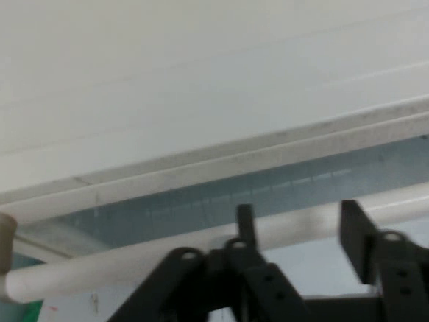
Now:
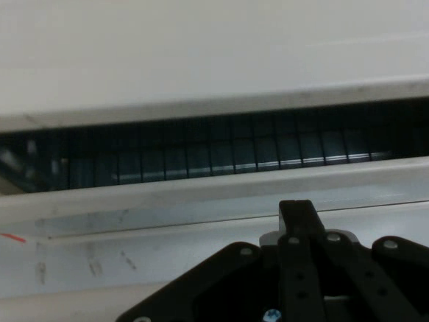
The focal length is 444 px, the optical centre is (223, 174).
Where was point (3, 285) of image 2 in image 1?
out of view
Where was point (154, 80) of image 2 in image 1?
[166, 144]
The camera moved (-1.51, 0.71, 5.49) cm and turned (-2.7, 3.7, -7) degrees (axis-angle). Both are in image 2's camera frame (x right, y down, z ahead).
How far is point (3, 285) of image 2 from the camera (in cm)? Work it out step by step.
Match in image 1: out of view, so can't triangulate
Estimated depth ≈ 48.0 cm
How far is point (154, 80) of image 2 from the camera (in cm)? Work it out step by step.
Match in image 1: (166, 144)
Lens distortion: small
Without the rotation = (166, 144) rotated by (2.7, -3.7, 7) degrees = (142, 114)
Disparity in y = 114 - 80 = 34 px
Pixels from centre = 114 - 174 = -60 px
Depth = (focal length * move down - pixels from centre * move ahead) / disparity = (444 * 0.71 - (-60) * 5.49) / 34 = (315.24 - (-329.4)) / 34 = 644.64 / 34 = 19.0 cm
